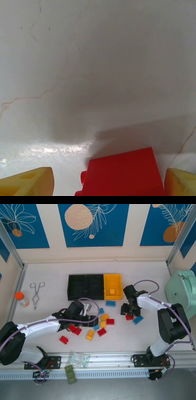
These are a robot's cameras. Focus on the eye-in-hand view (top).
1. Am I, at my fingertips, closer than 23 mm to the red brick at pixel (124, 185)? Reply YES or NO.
YES.
